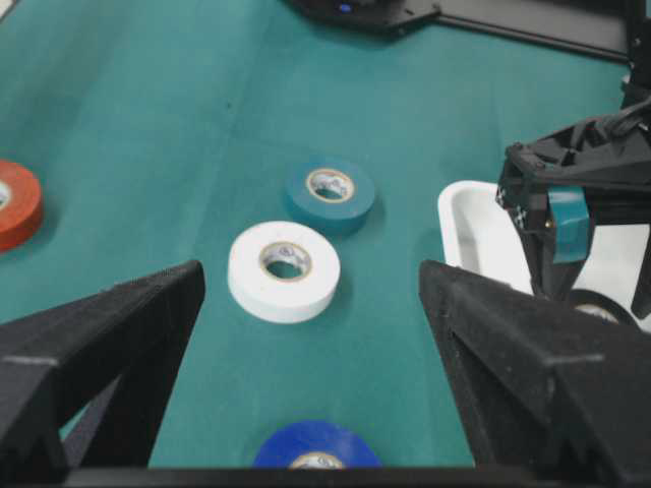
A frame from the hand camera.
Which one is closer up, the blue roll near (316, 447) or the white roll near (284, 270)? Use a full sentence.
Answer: Between the blue roll near (316, 447) and the white roll near (284, 270), the one more in the foreground is the blue roll.
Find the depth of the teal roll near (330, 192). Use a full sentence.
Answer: From where the picture was taken, the teal roll near (330, 192) is about 50.8 centimetres away.
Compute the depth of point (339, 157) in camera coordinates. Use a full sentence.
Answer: Point (339, 157) is at a depth of 54.7 centimetres.
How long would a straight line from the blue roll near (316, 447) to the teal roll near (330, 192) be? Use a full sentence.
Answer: Measured point to point, the blue roll near (316, 447) and the teal roll near (330, 192) are 21.2 centimetres apart.
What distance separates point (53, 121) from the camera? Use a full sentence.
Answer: Relative to the camera, point (53, 121) sits at a depth of 51.6 centimetres.
